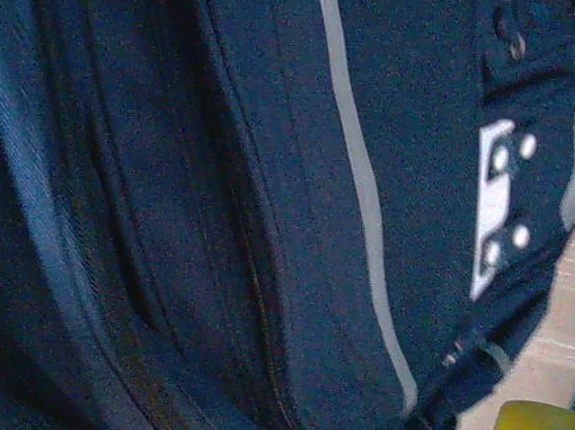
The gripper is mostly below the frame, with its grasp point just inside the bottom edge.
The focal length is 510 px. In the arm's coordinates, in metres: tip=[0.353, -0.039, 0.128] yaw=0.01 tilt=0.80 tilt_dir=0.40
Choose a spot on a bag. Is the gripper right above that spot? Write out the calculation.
Bag: at (238, 186)
Going straight down, the gripper lands at: (96, 341)
Error right in the picture ~ 0.051 m
Error up in the picture ~ 0.036 m
Picture right, in the arm's axes = (cos(yaw), sin(yaw)) = (cos(0.01), sin(0.01)) = (1.000, 0.010)
Picture up, in the arm's axes = (-sin(yaw), cos(yaw)) = (-0.010, 1.000)
Move = error right * picture right + error up * picture up = 0.051 * (1.000, 0.010) + 0.036 * (-0.010, 1.000) = (0.051, 0.037) m
Target = tip + move = (0.353, -0.039) + (0.051, 0.037) = (0.404, -0.002) m
Distance to move = sqrt(0.051**2 + 0.037**2) = 0.063 m
Lined up (within 0.02 m)? 0.063 >= 0.02, so no
